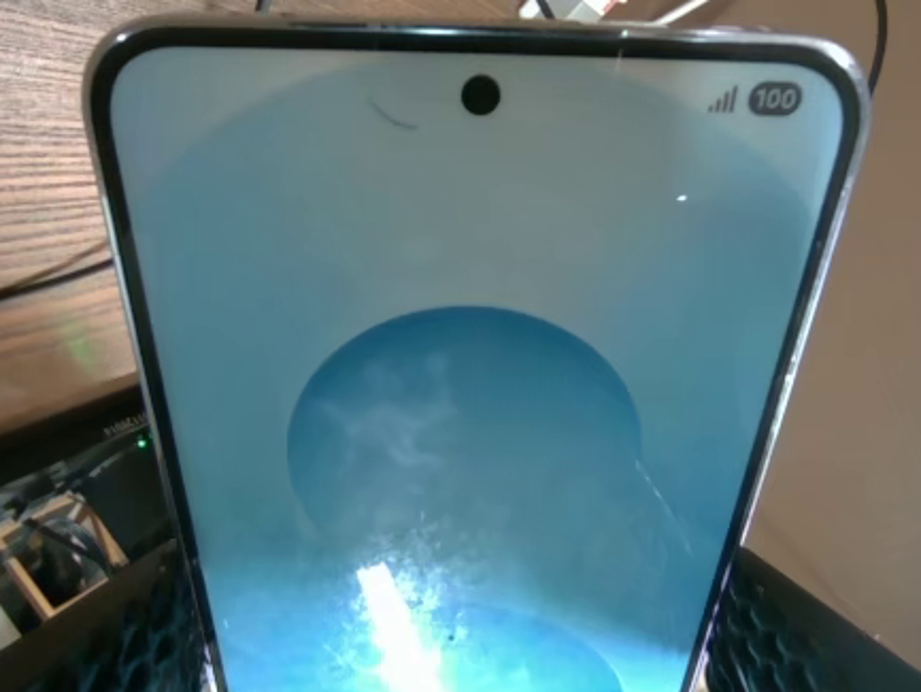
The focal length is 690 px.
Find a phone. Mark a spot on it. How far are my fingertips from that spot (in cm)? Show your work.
Where the fingertips would meet: pixel (451, 578), depth ~ 9.5 cm
Phone: pixel (473, 228), depth ~ 6.5 cm
Forward = object depth - fingertip depth = 6.5 - 9.5 = -3.0 cm
Right of the fingertips ~ 0.2 cm
Down from the fingertips ~ -4.4 cm
Straight-line distance = sqrt(forward**2 + right**2 + down**2) = sqrt((-3.0)**2 + 0.2**2 + (-4.4)**2) = 5.3 cm
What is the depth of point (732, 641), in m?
0.086
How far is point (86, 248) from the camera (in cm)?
28.5
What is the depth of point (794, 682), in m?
0.071
